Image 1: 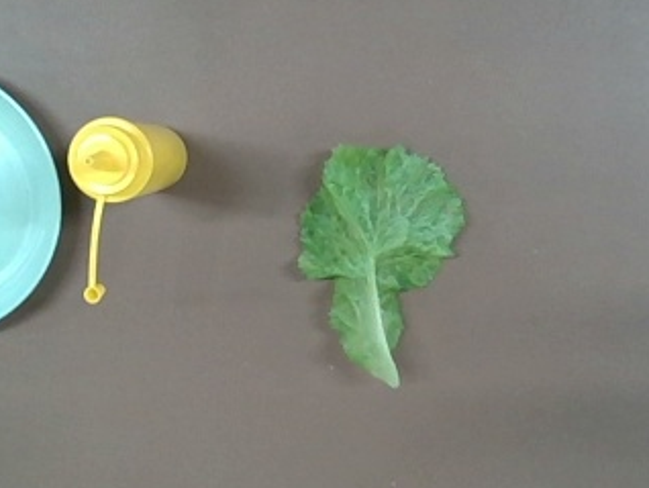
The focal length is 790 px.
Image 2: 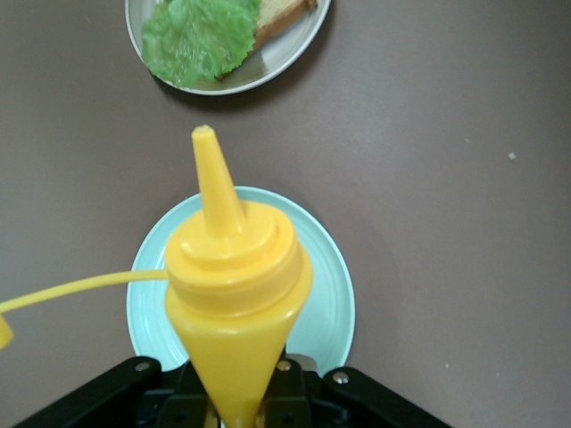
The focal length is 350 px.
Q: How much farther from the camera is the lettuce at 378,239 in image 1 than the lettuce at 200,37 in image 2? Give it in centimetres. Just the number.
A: 27
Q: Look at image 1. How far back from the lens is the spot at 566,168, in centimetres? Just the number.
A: 58
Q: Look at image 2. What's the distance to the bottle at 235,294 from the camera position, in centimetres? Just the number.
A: 8
